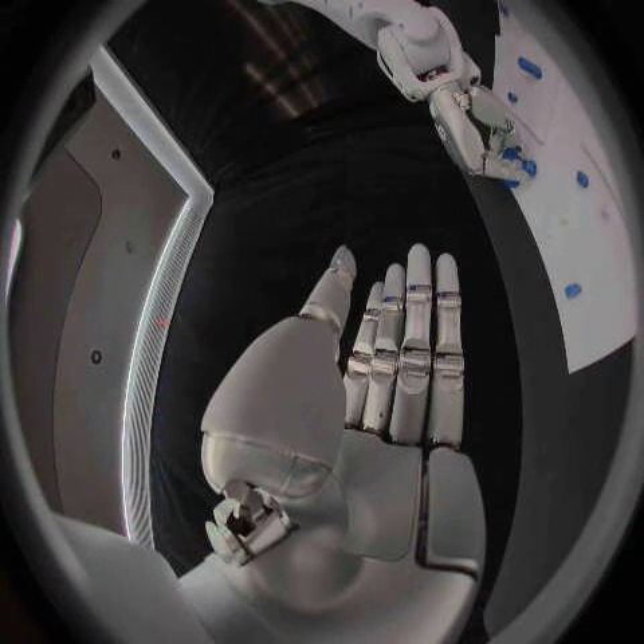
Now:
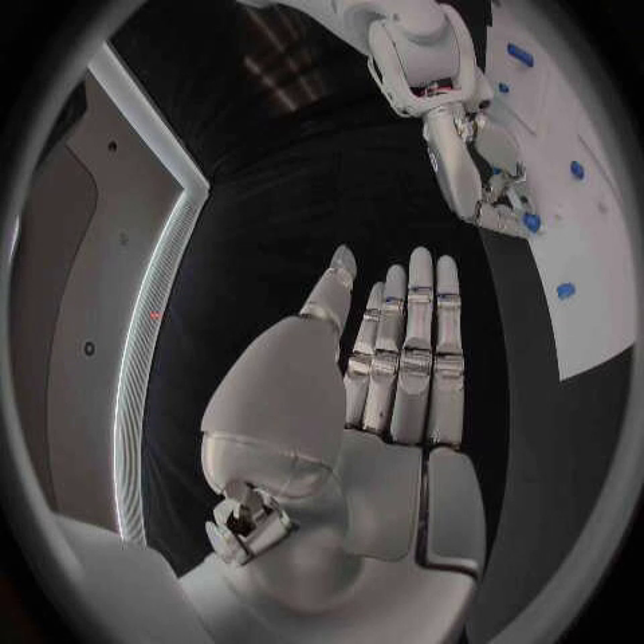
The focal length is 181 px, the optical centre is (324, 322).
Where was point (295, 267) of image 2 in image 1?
[303, 271]
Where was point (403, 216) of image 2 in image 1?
[408, 218]
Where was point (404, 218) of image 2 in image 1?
[409, 220]
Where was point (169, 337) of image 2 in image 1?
[176, 343]
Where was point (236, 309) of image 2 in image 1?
[244, 314]
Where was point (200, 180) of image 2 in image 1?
[205, 187]
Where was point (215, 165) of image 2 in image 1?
[219, 172]
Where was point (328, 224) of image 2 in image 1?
[334, 228]
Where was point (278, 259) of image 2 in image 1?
[285, 264]
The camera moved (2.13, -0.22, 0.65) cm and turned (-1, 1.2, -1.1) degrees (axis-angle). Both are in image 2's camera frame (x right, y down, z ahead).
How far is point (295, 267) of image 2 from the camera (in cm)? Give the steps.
Same point in image 1: (303, 271)
Lens distortion: too large to triangulate
Estimated depth: about 80.0 cm
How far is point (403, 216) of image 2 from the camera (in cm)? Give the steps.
Same point in image 1: (408, 218)
Lens distortion: too large to triangulate
Estimated depth: about 72.7 cm
